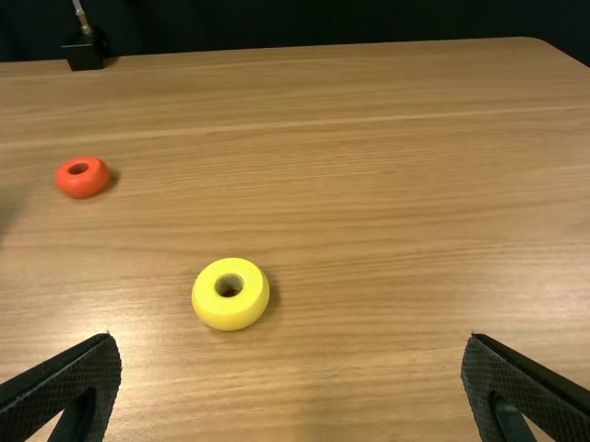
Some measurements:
<question>For the spot at [291, 382] and the spot at [188, 157], which is farther from the camera?</question>
<answer>spot at [188, 157]</answer>
<question>which is deeper the spot at [440, 83] or the spot at [457, 46]</question>
<answer>spot at [457, 46]</answer>
<question>Distance of the spot at [209, 345] from the lens in centimeters? Just the number.</question>
<answer>21.9</answer>
<question>Tell me the distance between the camera and the spot at [153, 304]. I need it in centimeters. Just the number.</question>
<answer>24.0</answer>
<question>Depth to the spot at [250, 273], please. I need it in centimeters. Just the number.</question>
<answer>22.9</answer>
<question>What is the true 3D distance from the spot at [291, 382] to the spot at [250, 273] in centimeters? Just the number.</question>
<answer>6.9</answer>
